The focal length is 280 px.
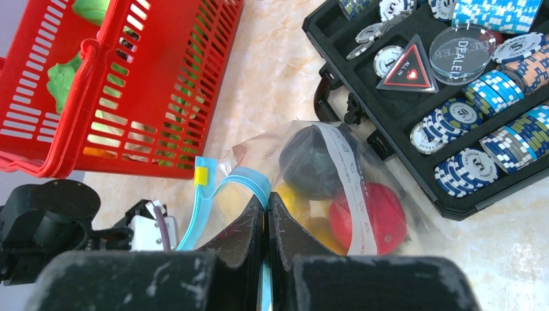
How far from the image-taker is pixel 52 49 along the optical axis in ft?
1.699

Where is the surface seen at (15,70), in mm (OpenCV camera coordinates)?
(-450, -150, 480)

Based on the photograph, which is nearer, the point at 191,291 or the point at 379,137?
the point at 191,291

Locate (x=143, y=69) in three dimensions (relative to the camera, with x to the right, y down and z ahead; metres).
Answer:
(-0.180, -0.120, 0.381)

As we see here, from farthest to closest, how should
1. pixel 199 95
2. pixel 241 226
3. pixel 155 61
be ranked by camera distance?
1. pixel 199 95
2. pixel 155 61
3. pixel 241 226

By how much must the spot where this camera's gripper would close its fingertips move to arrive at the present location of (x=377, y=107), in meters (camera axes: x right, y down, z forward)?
(0.125, -0.079, 0.179)

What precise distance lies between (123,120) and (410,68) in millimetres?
368

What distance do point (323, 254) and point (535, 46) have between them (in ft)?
1.033

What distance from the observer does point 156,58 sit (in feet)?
1.301

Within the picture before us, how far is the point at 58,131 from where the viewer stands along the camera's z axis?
0.970 feet

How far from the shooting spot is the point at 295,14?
49.3 cm

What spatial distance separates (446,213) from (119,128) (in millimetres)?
392

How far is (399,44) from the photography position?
1.125 feet

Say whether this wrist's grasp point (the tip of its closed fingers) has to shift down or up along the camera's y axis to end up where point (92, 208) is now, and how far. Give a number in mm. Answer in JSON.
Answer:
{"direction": "down", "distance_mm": 34}

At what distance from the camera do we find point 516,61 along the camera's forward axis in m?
0.259

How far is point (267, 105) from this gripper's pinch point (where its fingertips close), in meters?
0.344

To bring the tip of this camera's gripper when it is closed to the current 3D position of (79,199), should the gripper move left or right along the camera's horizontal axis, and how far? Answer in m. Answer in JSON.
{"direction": "left", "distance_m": 0.203}

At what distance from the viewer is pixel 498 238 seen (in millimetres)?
288

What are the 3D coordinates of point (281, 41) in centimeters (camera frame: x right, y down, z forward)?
(1.2, -20.6, 49.4)

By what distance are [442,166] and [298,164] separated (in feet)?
0.618

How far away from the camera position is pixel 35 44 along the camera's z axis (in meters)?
0.497

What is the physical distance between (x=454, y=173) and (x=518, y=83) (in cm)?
10.2

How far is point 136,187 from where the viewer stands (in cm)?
59.3

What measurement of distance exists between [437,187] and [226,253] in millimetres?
273

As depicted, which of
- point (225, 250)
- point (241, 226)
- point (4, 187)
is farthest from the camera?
point (4, 187)

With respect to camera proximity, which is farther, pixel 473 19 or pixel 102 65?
pixel 102 65

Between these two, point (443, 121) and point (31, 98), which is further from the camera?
point (31, 98)
